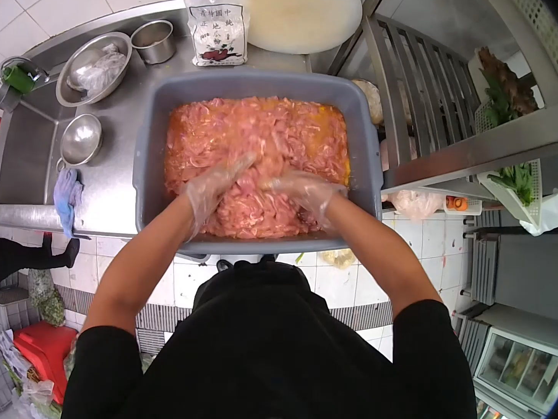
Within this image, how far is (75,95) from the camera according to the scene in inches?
19.34

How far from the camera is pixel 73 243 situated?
1.19 meters

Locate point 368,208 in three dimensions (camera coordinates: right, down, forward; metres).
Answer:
(0.198, -0.001, 0.491)

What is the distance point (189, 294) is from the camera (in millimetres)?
1320

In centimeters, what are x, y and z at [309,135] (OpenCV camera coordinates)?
(7.6, -17.5, 54.4)

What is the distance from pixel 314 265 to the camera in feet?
4.84

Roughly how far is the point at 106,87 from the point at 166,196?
398mm

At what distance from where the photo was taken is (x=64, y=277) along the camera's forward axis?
3.874 feet

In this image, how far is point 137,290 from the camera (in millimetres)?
281

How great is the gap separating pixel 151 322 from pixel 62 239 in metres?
0.93

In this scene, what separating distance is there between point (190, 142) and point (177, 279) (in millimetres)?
1110

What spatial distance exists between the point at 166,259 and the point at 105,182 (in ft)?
1.33

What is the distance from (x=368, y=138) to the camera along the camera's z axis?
47.2 cm

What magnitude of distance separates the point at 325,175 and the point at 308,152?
0.224 ft

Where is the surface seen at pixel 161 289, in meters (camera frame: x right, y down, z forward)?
(-0.749, 0.525, 1.326)

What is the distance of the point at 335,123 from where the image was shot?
1.826 feet

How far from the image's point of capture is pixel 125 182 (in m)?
0.55
